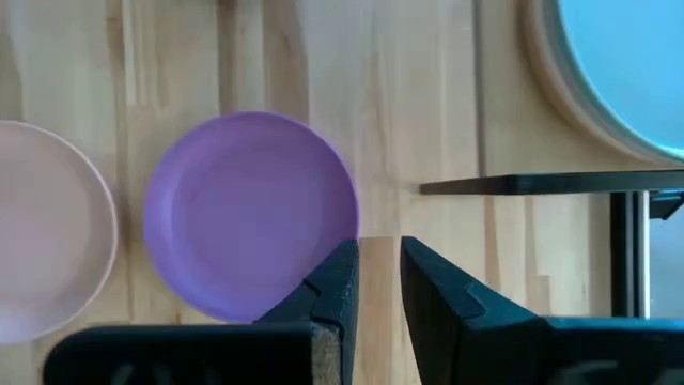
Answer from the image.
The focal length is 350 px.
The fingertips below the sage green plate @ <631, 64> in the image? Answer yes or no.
yes
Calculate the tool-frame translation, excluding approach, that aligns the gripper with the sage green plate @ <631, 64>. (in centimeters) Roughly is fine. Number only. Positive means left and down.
[-15, -6]
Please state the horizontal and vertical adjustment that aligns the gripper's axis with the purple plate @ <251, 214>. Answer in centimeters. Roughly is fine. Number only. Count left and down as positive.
[11, 8]
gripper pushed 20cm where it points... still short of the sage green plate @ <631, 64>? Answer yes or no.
no
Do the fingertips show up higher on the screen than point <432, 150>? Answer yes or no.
no
